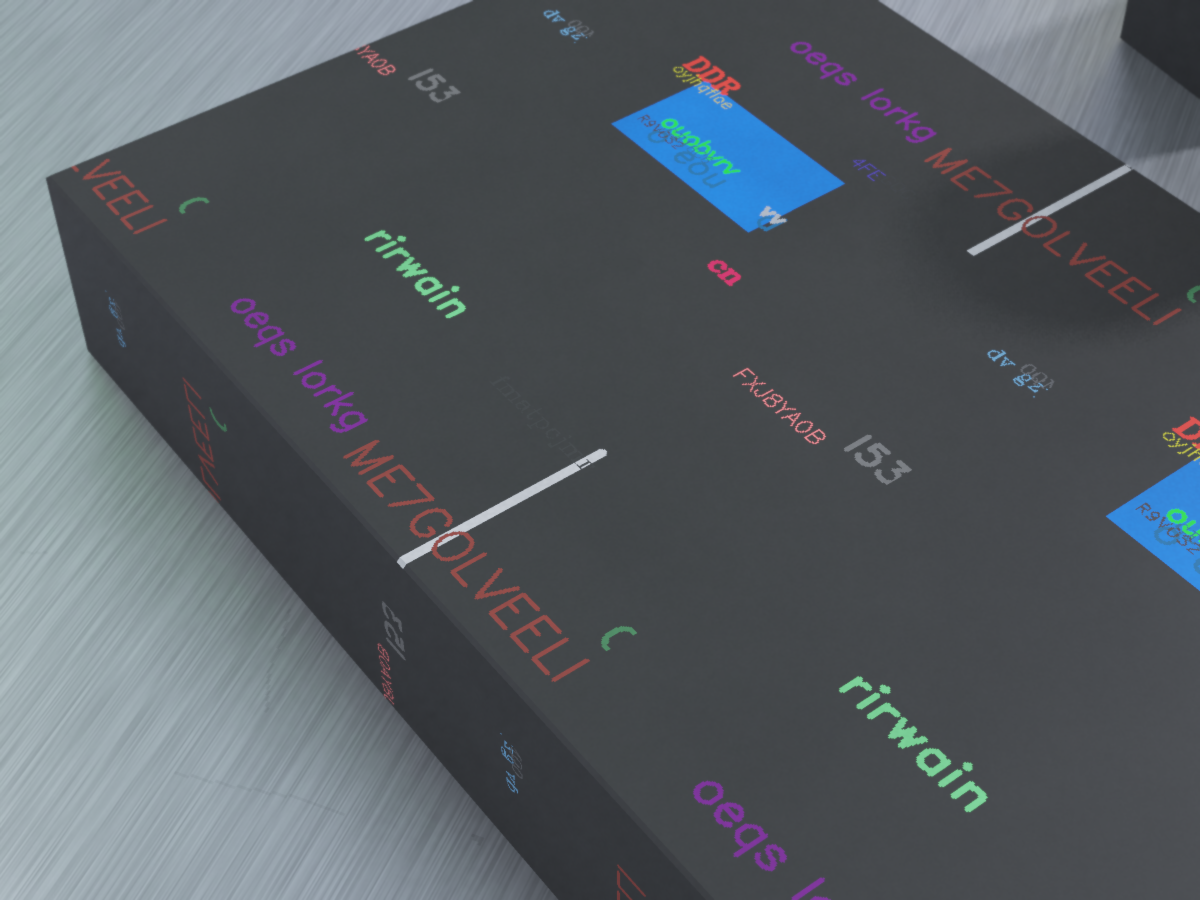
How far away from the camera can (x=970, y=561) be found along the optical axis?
384 mm

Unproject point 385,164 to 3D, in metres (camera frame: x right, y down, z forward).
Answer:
(-0.048, -0.064, 0.467)

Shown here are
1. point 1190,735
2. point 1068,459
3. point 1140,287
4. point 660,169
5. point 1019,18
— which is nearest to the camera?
point 1190,735

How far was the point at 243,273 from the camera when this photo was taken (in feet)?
1.447

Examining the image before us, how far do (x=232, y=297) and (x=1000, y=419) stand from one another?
160 mm

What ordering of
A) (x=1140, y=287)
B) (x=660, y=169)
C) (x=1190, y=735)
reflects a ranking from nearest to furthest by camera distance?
(x=1190, y=735) → (x=1140, y=287) → (x=660, y=169)

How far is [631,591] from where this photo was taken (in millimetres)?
379

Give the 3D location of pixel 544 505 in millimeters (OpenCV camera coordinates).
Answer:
(-11, 11, 394)

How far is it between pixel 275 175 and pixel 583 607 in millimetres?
144

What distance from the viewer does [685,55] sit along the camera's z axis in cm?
49.6

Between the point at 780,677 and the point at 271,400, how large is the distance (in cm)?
12.0

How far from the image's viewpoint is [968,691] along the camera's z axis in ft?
1.190

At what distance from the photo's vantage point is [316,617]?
0.444m

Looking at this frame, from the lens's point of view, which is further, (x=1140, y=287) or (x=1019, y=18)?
(x=1019, y=18)

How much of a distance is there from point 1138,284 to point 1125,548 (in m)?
0.076

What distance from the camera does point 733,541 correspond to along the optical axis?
38.7 cm

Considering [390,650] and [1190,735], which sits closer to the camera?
[1190,735]

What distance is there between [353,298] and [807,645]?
12.9cm

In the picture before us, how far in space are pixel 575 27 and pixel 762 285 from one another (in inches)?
4.07

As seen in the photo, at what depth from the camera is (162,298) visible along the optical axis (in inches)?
17.15

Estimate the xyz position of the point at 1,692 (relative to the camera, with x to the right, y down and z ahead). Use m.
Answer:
(-0.124, 0.050, 0.431)

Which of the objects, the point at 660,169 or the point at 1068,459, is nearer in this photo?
the point at 1068,459

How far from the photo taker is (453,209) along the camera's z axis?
456 mm
